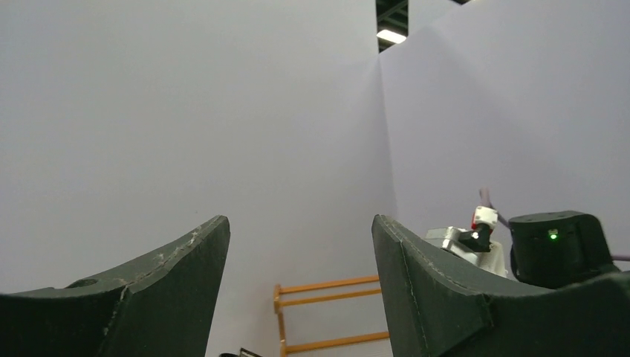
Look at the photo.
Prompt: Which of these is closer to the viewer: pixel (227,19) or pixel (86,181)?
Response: Pixel (86,181).

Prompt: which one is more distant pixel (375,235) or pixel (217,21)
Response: Pixel (217,21).

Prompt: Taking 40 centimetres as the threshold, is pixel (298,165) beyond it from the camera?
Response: Yes.

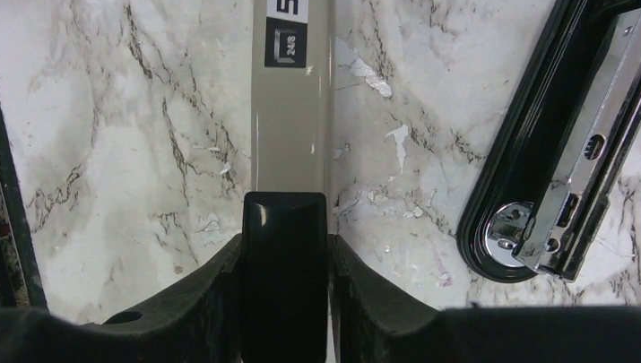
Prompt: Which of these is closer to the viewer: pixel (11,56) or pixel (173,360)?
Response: Pixel (173,360).

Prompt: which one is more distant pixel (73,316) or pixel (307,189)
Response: Pixel (73,316).

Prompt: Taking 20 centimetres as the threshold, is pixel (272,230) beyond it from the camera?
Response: No.

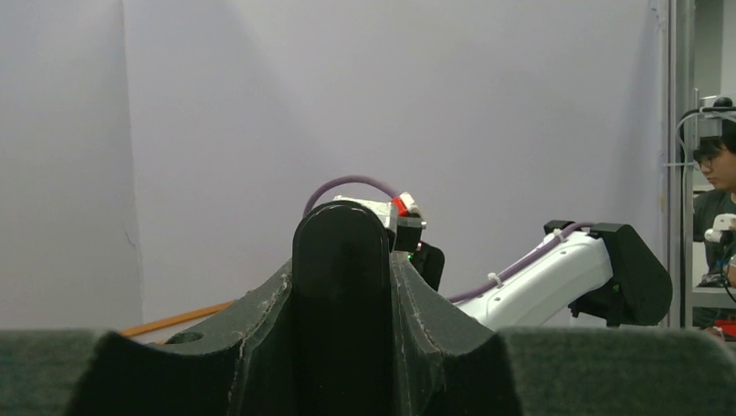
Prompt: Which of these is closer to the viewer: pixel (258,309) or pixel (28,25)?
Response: Pixel (258,309).

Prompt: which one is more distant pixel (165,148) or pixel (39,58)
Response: Pixel (165,148).

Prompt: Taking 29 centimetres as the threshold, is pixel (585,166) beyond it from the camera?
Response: Yes.

